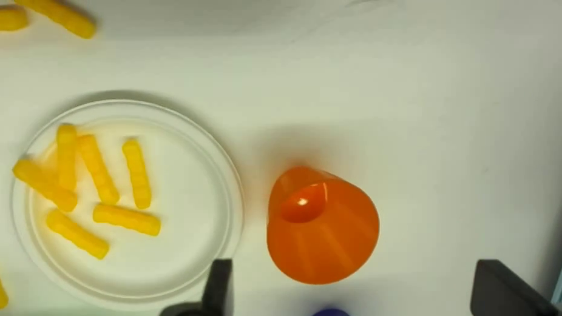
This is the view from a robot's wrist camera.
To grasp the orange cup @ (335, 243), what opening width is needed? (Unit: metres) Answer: roughly 0.079 metres
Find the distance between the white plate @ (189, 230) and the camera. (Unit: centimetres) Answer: roughly 37.6 centimetres
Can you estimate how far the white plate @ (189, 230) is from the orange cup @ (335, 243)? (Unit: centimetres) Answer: roughly 12.9 centimetres
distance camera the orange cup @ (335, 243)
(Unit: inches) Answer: roughly 12.4 inches
